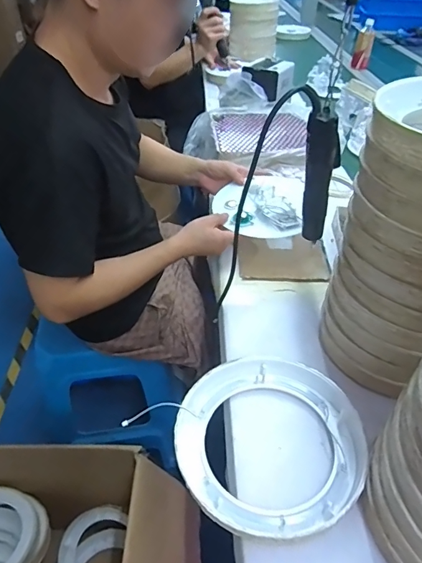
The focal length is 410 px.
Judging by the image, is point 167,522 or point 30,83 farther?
point 167,522

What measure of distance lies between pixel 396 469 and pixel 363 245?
0.792 ft

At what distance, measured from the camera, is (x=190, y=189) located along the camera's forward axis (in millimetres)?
1539

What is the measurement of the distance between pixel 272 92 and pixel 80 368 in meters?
0.989

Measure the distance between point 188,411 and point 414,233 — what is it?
327 millimetres

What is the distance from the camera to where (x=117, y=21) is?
554 millimetres

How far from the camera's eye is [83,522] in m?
1.006

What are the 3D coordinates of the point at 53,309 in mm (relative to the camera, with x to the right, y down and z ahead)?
(-240, 42, 625)

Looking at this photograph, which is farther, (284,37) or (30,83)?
(284,37)

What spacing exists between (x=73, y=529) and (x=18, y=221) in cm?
79.8

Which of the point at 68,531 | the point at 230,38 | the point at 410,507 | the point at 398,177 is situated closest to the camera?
the point at 410,507

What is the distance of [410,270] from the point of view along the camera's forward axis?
435 millimetres

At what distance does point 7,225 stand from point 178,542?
25.45 inches

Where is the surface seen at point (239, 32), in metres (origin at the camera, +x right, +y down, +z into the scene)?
(0.139, -1.197, 1.974)

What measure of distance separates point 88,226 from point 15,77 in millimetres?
235

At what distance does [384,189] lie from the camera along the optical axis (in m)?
0.420

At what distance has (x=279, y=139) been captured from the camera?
1.074 meters

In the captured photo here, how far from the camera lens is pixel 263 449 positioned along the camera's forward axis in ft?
1.657

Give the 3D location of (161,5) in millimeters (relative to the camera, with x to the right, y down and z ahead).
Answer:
(-65, -364, 542)

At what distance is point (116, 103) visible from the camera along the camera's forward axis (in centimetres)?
70.0

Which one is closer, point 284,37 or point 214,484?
point 214,484

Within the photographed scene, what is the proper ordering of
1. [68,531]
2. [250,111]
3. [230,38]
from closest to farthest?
[68,531] → [250,111] → [230,38]

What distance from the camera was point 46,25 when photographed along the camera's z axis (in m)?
0.567
